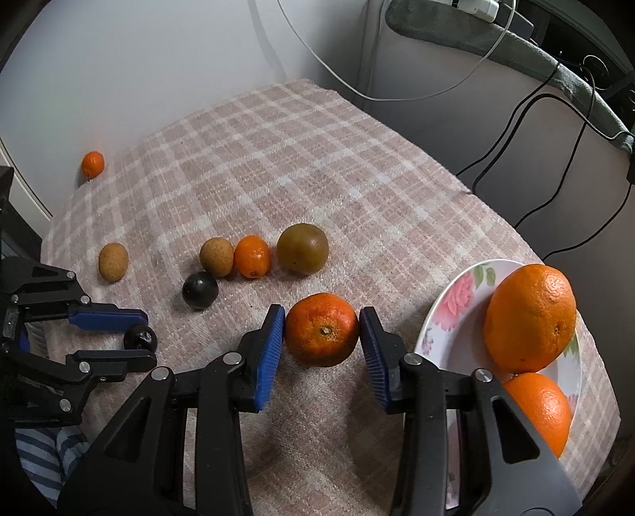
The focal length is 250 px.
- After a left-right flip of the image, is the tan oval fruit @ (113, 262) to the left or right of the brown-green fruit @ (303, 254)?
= right
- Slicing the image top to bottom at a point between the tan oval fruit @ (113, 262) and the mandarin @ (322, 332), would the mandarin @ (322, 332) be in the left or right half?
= right
